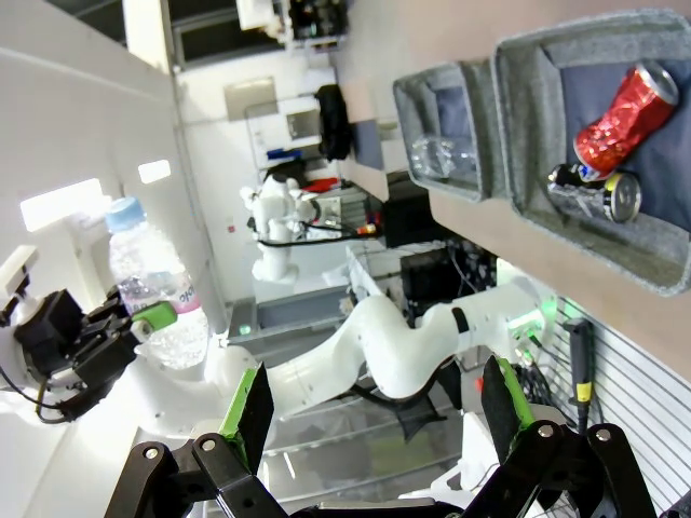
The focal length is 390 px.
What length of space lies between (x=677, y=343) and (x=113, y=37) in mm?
6559

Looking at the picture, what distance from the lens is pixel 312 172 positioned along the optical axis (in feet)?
18.786

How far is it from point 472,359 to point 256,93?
4.798 meters

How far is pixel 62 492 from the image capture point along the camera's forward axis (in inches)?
53.39

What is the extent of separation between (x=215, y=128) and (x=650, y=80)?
595.3cm

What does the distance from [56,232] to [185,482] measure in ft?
8.371

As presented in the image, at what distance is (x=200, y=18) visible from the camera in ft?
16.633

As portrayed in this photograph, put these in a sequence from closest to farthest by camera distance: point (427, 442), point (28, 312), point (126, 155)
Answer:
point (28, 312) < point (126, 155) < point (427, 442)

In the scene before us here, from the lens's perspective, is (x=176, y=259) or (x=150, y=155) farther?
(x=150, y=155)

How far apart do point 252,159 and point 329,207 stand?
390.3 cm

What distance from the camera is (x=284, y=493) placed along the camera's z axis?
10.509 feet

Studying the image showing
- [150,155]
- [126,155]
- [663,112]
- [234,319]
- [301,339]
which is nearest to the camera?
[663,112]

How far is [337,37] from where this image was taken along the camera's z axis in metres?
4.493

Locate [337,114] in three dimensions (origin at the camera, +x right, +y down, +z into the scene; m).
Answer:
(-0.035, -0.833, 2.069)

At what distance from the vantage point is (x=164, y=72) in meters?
4.842

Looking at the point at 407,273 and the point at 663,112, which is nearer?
the point at 663,112

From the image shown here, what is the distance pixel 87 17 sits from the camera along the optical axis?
12.706 feet

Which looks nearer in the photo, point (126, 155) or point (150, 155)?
point (126, 155)

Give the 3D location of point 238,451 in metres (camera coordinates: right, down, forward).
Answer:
(-0.034, 0.059, 0.116)

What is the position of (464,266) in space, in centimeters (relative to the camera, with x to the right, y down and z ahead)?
(87.0, -0.9, 277.9)

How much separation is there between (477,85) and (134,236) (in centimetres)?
47.1

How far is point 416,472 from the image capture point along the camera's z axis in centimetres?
332.4

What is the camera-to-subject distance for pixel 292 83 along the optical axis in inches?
213.98
